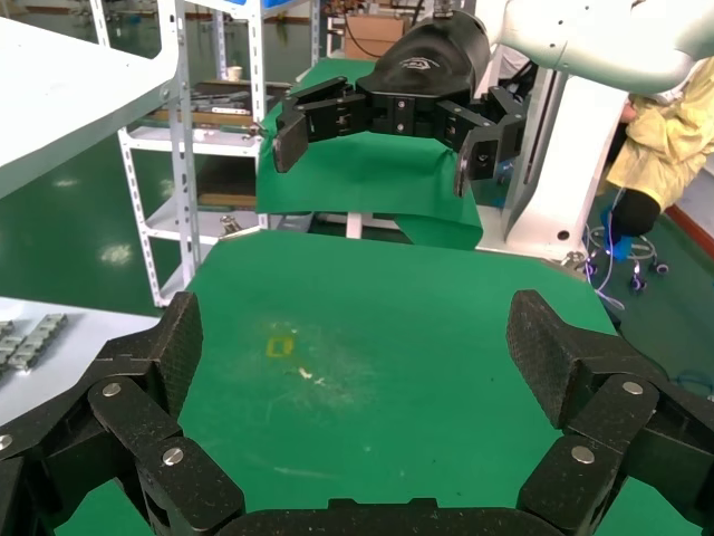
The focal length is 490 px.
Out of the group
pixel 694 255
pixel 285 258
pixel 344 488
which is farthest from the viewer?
pixel 694 255

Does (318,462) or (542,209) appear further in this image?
(542,209)

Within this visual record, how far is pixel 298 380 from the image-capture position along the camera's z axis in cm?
51.7

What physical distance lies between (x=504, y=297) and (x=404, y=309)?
149mm

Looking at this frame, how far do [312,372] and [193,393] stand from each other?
0.128m

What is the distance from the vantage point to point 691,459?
100 millimetres

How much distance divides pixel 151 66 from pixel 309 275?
346mm

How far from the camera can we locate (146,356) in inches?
4.60

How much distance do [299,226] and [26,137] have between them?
5.721 feet

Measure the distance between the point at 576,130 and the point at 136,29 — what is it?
13.444 feet

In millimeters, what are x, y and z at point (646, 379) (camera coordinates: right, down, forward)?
(64, 25, 112)

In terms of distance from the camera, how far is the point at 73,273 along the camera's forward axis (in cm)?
191.6

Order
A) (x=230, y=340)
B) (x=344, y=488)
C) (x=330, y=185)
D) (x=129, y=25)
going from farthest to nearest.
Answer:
1. (x=129, y=25)
2. (x=330, y=185)
3. (x=230, y=340)
4. (x=344, y=488)

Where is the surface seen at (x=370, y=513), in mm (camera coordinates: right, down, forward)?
(2, 37, 72)

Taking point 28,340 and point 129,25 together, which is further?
point 129,25

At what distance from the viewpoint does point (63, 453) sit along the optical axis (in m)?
0.091

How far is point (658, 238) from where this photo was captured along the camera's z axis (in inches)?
108.31

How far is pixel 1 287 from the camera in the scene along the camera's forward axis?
1796 mm

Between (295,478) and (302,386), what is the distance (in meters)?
0.106

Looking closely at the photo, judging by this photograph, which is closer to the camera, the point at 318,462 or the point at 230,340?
the point at 318,462

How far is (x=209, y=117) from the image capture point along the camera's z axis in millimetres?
1594

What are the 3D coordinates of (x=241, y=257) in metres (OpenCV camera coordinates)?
(-0.170, -0.015, 0.699)

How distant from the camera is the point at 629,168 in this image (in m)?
2.116
